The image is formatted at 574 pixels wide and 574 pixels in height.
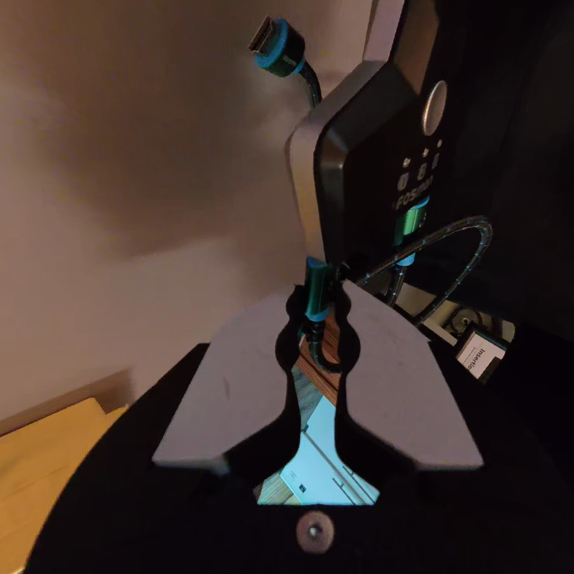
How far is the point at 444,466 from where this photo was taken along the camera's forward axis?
5.6 cm

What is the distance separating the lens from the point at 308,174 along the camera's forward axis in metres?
0.08

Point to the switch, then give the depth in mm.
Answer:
(369,166), 86 mm

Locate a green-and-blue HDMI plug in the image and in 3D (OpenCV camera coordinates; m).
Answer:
[315,284], at (0.012, 0.000, 0.117)

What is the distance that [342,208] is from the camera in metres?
0.09

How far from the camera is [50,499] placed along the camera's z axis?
22.0cm

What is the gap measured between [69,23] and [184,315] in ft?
0.66

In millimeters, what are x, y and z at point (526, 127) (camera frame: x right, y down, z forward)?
(201, -130, 256)

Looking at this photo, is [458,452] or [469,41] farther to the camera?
[469,41]

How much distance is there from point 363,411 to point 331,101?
0.07 m

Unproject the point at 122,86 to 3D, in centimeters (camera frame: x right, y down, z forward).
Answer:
(-7.8, -9.5, 17.4)

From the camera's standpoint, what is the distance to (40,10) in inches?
5.70

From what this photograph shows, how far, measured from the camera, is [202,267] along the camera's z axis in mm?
277

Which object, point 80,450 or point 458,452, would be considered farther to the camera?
point 80,450

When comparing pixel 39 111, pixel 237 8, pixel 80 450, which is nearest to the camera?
pixel 39 111

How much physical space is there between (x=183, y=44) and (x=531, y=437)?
0.22 m

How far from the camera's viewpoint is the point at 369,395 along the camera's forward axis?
0.239 ft

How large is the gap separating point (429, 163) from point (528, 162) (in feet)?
0.76

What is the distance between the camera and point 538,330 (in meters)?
0.31
